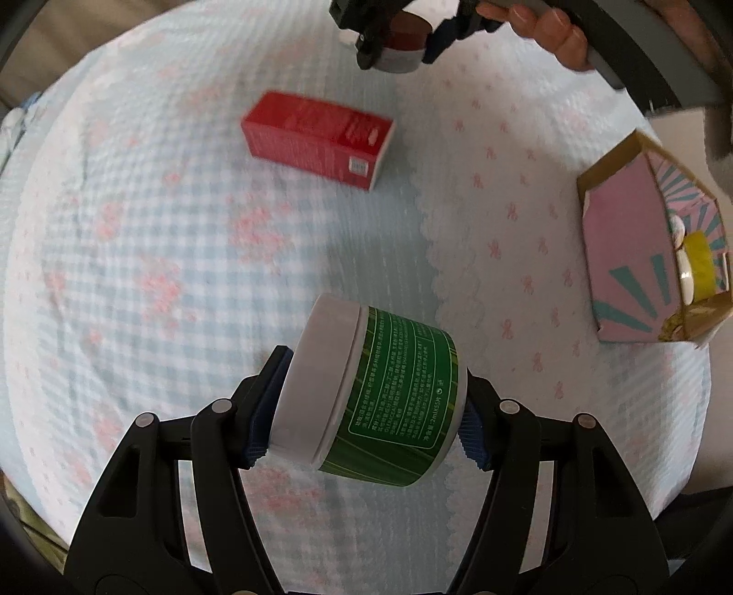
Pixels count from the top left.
which one closer to camera, the spot at x=542, y=304 or the spot at x=160, y=406?
=> the spot at x=160, y=406
Let me check the distance from the spot at x=133, y=280 to the green-labelled jar seen at x=371, y=393. Not visible? Then just say NOT_FOUND.
=> 183 millimetres
I'm wondering how far the spot at x=283, y=281 is from the spot at x=483, y=371.
=> 137 millimetres
Locate the red carton and estimate the distance from the camera (mm). Not visible? Then just say NOT_FOUND.
=> x=316, y=137, 151 millimetres
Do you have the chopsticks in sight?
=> no
